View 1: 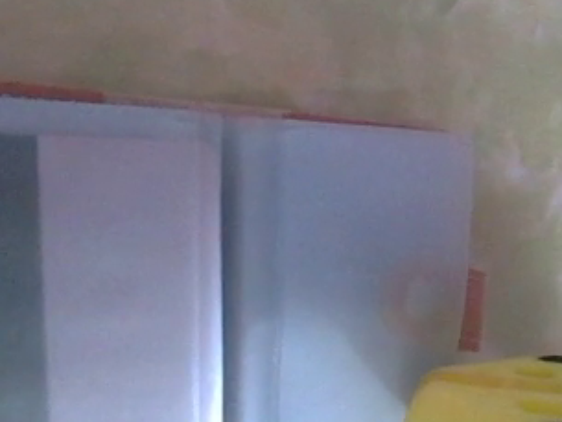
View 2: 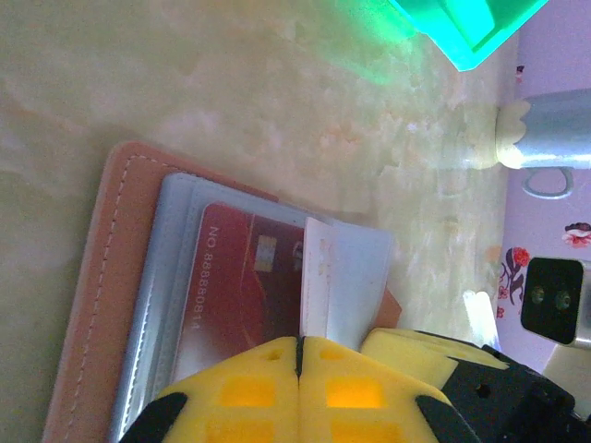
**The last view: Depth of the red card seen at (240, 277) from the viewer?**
10.5 cm.

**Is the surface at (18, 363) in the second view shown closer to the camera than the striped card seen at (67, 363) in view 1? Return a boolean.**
True

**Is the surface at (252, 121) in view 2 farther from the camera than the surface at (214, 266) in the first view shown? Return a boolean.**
False

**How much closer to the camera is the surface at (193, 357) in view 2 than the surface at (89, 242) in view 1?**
3.6 cm.

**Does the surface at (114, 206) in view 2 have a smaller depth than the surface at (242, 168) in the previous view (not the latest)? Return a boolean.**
True

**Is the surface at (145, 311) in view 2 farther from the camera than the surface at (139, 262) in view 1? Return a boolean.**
False

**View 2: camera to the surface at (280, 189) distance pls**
13.3 cm.

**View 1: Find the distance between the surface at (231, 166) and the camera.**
15.0 cm.

